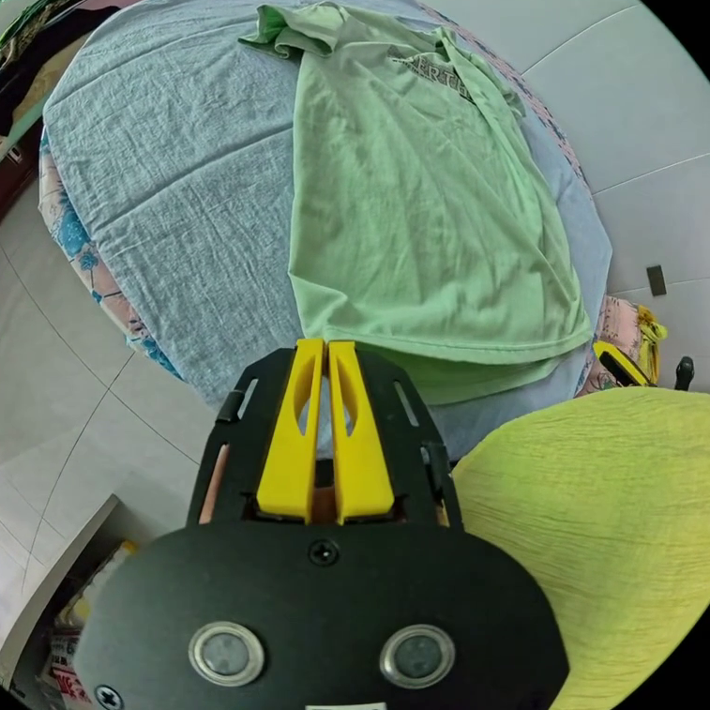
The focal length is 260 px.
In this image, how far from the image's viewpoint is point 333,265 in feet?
1.174

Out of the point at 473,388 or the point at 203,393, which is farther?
the point at 473,388

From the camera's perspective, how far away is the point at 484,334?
1.537ft

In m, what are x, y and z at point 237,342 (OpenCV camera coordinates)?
(-0.149, -0.015, 0.316)

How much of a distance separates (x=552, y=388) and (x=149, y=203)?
0.922m

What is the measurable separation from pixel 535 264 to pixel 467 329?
0.295m

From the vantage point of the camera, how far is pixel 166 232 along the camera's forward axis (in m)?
0.270

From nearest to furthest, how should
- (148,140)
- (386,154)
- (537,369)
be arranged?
(148,140) → (386,154) → (537,369)

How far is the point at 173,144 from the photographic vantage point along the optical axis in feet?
0.859

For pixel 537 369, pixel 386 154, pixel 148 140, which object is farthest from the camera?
pixel 537 369

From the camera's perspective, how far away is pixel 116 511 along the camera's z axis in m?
1.251

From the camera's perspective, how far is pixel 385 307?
15.25 inches

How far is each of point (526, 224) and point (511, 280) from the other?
7.27 inches

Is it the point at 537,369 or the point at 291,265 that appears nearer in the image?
the point at 291,265

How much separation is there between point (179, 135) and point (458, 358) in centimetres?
58.5

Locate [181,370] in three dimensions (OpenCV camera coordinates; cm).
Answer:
(-21.4, 2.0, 28.4)

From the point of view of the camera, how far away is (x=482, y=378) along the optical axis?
47.1 centimetres

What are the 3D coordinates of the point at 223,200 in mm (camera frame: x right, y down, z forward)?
(-178, -216, 301)

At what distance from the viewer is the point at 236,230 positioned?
0.310 m

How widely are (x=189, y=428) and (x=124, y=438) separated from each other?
501 mm

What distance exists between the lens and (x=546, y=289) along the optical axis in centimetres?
55.3

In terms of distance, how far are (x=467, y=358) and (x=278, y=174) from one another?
42.6 centimetres

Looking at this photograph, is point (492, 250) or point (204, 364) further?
point (492, 250)
